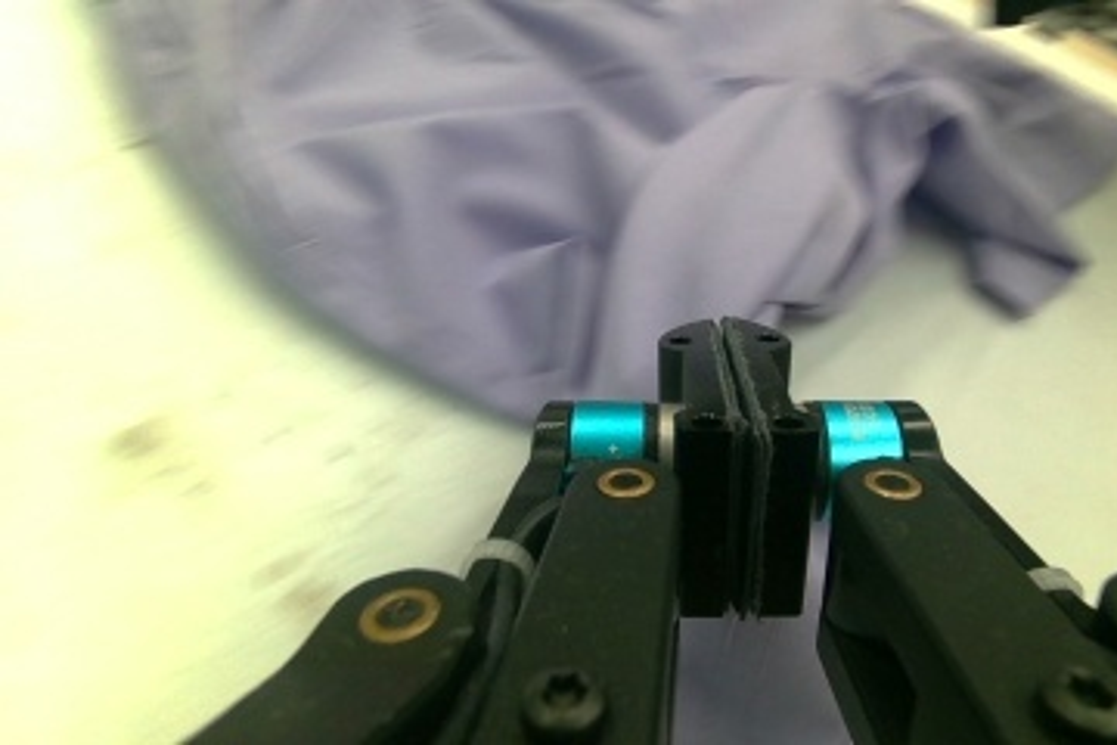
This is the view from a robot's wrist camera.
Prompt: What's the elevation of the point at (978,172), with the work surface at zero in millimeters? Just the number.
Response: 19

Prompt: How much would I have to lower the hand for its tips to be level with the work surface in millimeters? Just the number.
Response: 48

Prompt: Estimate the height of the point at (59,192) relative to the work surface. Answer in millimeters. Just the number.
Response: 0

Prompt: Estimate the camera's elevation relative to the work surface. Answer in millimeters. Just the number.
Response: 138

